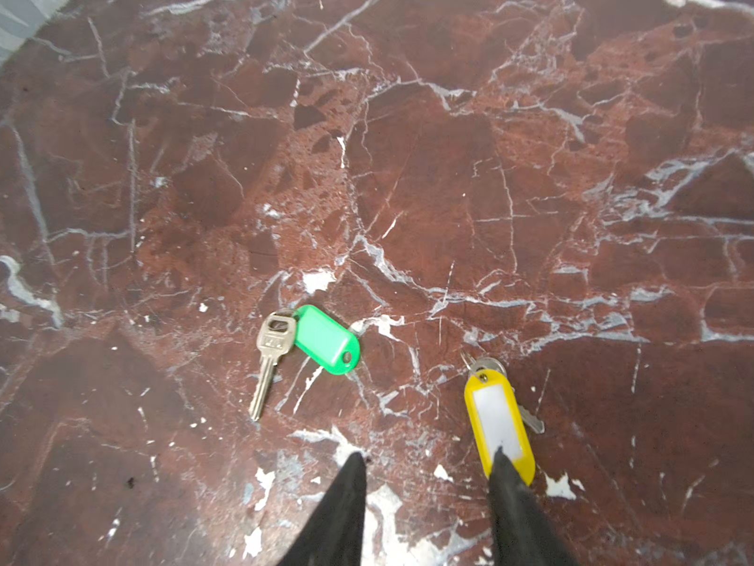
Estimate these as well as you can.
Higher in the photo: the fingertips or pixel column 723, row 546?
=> the fingertips
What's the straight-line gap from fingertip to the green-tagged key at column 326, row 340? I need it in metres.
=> 0.097 metres
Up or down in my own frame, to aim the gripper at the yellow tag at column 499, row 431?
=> down
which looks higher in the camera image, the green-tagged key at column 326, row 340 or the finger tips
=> the green-tagged key at column 326, row 340
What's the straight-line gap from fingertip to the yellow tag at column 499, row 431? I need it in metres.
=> 0.059 metres
